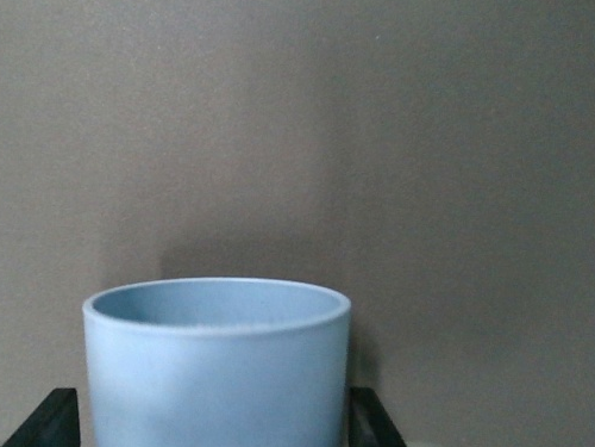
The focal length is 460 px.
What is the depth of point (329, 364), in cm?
14.0
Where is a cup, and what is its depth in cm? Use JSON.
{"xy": [217, 373], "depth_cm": 11.7}
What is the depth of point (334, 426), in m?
0.150
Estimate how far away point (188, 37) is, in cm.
18.3
